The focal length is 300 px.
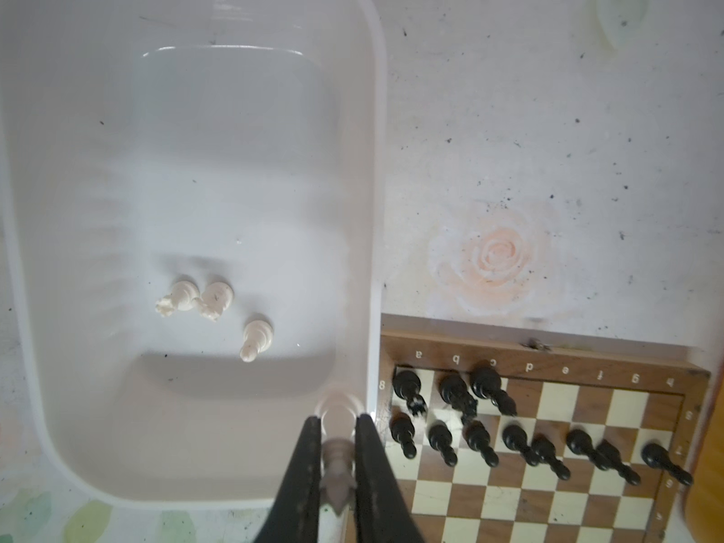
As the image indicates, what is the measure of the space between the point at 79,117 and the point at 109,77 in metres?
0.028

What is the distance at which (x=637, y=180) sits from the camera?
0.719 feet

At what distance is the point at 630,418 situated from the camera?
23.2 centimetres

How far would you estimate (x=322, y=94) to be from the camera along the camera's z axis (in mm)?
182

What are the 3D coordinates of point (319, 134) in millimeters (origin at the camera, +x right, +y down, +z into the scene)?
(-27, -80, 186)

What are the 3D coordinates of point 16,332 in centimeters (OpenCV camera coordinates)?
(-23.2, 3.8, 18.8)

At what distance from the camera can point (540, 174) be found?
0.211 metres

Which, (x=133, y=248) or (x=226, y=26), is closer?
(x=226, y=26)

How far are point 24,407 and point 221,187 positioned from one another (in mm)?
202

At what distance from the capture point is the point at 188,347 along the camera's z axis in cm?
20.1

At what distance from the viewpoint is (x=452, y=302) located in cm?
21.9

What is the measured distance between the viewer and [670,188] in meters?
0.223

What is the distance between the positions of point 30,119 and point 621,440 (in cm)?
39.1

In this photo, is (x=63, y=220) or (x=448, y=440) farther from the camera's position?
(x=448, y=440)

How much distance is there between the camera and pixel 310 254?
0.199 meters

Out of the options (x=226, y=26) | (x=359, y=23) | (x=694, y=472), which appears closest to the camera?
(x=359, y=23)

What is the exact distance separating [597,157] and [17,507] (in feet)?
1.539

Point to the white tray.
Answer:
(378, 188)
